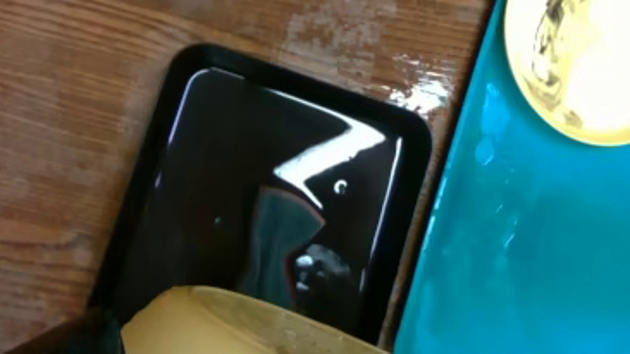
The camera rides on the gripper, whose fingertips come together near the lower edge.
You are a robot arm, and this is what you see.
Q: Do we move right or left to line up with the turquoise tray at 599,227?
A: Right
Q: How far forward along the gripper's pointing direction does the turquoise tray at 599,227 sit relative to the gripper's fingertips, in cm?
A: 32.7 cm
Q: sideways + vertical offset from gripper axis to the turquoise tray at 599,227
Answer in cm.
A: 17.5 cm to the right; 20.4 cm down
